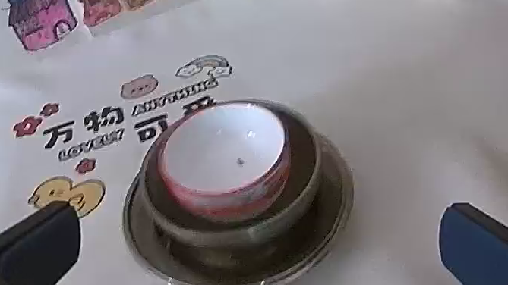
Let's figure out how wide the red-rimmed bowl seen at (225, 162) is. Use cm. Roughly is fine.
9

Estimate, in the real 3D scene, the distance from the dark bowl seen at (175, 220) to the red-rimmed bowl seen at (225, 162). Use cm. Roughly is fine.
6

